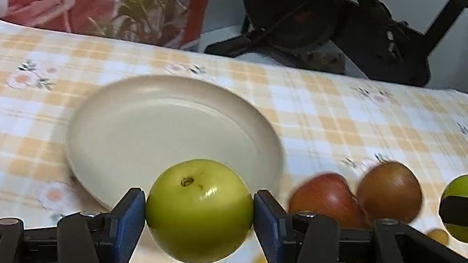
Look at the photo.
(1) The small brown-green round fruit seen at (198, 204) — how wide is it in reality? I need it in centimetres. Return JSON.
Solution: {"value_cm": 4.2}
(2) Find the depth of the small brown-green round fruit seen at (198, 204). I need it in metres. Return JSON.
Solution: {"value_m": 0.137}
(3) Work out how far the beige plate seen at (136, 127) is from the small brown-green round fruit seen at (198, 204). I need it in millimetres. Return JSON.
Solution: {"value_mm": 234}
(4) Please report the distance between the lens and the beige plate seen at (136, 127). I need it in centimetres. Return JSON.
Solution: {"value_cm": 36.3}
